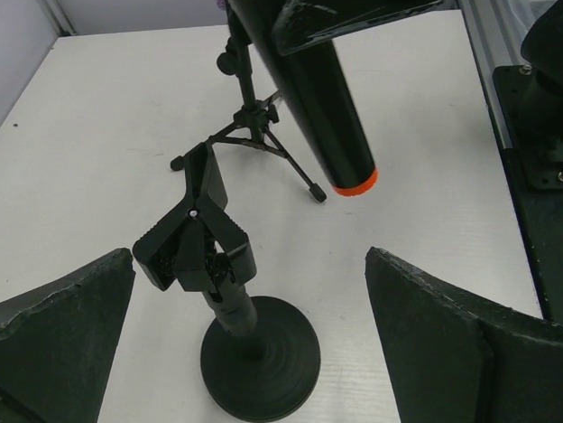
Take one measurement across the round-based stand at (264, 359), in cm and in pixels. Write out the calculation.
Physical span ~ 10.7 cm
Opposite edges: (209, 392), (313, 330)
Span in the image = sqrt((313 - 209)**2 + (392 - 330)**2) = 121 px
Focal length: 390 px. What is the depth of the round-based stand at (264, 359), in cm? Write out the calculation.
Distance = focal length * physical span / span in the image = 390 * 10.7 / 121 = 34.5 cm
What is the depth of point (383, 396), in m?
0.33
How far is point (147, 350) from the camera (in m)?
0.38
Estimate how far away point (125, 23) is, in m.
0.76
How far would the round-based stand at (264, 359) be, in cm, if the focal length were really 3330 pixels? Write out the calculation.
Distance = focal length * physical span / span in the image = 3330 * 10.7 / 121 = 294.5 cm
